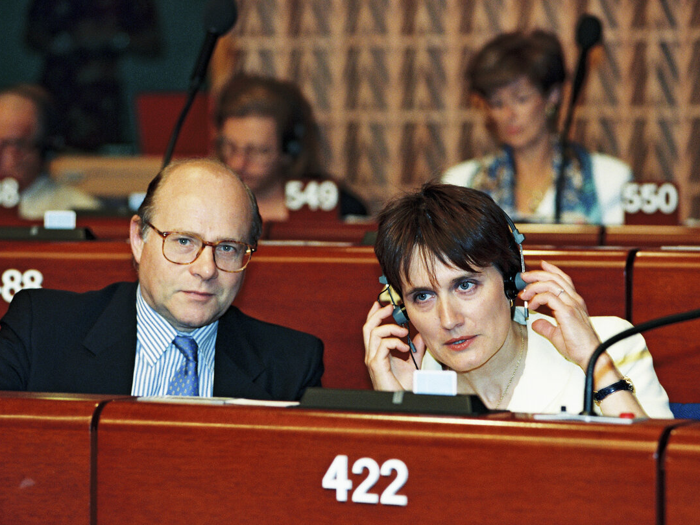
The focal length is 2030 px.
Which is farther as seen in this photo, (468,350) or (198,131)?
(198,131)

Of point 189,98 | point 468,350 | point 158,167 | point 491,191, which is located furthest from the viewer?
point 158,167

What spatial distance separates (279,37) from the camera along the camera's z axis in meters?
9.75

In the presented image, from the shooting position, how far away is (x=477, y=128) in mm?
9521

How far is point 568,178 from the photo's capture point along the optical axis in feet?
24.3

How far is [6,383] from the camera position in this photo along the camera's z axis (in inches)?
158

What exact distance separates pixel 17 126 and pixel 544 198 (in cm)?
239

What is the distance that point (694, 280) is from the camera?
397cm

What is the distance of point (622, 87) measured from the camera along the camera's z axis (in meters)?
9.14

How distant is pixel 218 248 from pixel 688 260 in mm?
966

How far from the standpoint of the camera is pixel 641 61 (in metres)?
9.11

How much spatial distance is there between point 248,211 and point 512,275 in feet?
2.53

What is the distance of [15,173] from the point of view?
8.50m

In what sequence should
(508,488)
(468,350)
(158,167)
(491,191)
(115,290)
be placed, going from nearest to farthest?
1. (508,488)
2. (468,350)
3. (115,290)
4. (491,191)
5. (158,167)

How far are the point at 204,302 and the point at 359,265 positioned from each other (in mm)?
410

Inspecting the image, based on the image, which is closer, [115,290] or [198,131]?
[115,290]

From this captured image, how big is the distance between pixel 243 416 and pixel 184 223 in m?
1.84

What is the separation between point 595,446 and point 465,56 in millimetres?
7429

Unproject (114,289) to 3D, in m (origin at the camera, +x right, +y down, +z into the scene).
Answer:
(-0.52, 0.06, 4.44)

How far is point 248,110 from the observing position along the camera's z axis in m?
7.69

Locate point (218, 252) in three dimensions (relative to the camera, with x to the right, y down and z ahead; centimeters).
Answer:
(-27, -2, 420)

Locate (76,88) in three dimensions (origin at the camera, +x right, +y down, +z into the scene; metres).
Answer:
(-1.53, -0.97, 11.36)

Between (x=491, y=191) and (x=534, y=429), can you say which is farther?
(x=491, y=191)
